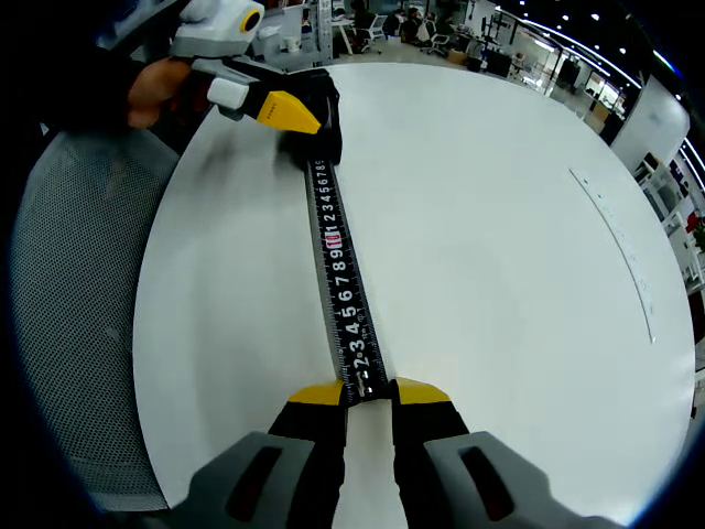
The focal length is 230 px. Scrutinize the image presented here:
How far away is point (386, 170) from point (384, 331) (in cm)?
14.4

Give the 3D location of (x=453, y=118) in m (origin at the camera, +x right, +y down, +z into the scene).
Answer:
(0.130, -0.214, 0.259)

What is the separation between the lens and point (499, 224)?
17.6 cm

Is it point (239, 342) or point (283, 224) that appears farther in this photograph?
point (283, 224)

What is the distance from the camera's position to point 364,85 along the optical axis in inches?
12.20

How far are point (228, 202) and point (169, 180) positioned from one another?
15.8cm

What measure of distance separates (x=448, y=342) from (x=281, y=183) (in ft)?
0.619

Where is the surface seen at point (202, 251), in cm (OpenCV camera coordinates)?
(-13.4, -1.6, 16.4)

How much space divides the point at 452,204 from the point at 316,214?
11.3 centimetres

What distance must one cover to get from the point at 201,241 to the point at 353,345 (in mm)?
158

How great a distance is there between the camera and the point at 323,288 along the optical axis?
144 millimetres

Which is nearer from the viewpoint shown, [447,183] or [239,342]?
[239,342]

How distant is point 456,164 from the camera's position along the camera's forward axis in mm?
209

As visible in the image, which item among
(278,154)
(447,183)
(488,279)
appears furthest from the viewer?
(278,154)

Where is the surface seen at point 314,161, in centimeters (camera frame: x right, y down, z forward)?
(-4.1, -9.7, 18.8)

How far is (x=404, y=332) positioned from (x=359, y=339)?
1.21 inches

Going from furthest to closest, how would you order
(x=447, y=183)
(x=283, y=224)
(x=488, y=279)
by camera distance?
(x=447, y=183) > (x=283, y=224) > (x=488, y=279)

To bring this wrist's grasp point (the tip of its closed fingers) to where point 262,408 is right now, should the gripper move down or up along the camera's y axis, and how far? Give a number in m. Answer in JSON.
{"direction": "down", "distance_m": 0.023}

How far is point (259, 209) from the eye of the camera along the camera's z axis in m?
0.182

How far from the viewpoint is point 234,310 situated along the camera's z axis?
144 mm

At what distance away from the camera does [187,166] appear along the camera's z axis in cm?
22.4

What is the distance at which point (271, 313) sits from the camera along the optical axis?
5.64 inches

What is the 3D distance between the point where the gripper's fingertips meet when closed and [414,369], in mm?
28

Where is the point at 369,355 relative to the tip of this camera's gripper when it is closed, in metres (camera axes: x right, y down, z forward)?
(0.001, -0.016, -0.006)

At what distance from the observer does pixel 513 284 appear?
0.497 ft

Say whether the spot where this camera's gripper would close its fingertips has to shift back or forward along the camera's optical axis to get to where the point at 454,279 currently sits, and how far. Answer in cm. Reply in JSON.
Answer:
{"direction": "forward", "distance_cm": 2.8}

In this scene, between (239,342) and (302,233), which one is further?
(302,233)
